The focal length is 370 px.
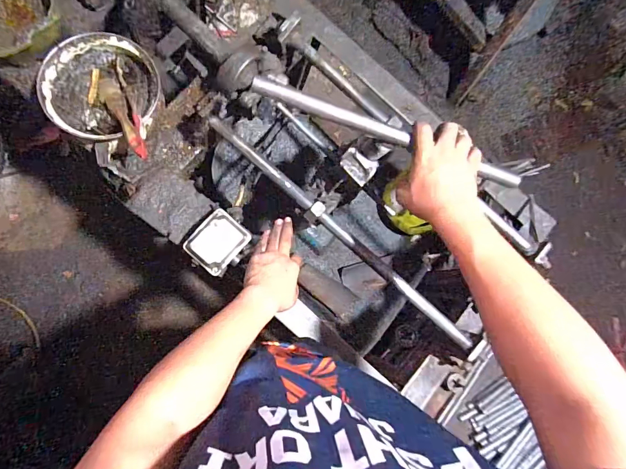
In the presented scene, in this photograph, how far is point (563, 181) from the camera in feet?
5.585

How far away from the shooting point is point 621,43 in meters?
1.760

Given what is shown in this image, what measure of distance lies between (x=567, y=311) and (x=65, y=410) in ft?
4.371

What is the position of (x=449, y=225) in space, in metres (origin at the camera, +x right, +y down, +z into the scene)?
(0.151, -0.011, 0.435)

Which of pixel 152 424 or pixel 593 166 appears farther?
pixel 593 166

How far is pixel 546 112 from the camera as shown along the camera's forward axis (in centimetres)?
164.4

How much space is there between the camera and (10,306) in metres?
1.160

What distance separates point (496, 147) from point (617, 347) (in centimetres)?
97.8

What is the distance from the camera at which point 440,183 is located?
46.6 centimetres

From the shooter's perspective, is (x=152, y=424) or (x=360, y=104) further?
(x=360, y=104)

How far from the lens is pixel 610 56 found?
1785 mm

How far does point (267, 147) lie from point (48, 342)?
3.198 feet

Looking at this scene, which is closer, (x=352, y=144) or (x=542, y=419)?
(x=542, y=419)

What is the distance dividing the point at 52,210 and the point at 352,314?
106.6cm

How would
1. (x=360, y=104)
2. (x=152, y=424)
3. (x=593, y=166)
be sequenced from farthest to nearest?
(x=593, y=166) → (x=360, y=104) → (x=152, y=424)

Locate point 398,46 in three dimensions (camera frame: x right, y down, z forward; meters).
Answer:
(0.334, -0.756, 1.538)

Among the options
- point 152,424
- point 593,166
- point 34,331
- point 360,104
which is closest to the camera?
point 152,424

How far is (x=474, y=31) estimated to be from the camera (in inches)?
50.46

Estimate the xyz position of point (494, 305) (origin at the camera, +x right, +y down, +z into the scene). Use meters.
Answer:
(0.169, 0.067, 0.370)

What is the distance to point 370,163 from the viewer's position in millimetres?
556

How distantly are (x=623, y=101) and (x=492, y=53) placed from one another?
0.907 m

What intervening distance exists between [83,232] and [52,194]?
6.68 inches

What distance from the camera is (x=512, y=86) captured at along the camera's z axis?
157.2cm
